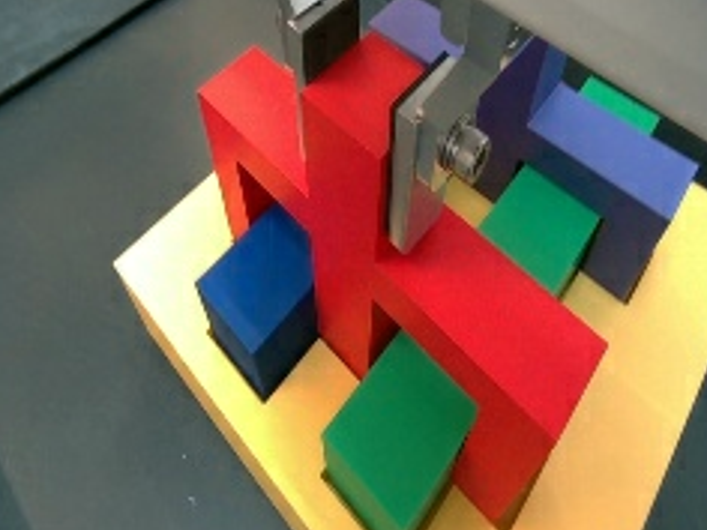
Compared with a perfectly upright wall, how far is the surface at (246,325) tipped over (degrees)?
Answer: approx. 88°
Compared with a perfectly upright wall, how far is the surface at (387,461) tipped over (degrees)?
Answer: approx. 89°
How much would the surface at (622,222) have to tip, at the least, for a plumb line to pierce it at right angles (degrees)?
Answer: approx. 89°
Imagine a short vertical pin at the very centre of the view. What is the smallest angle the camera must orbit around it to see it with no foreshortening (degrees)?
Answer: approx. 53°
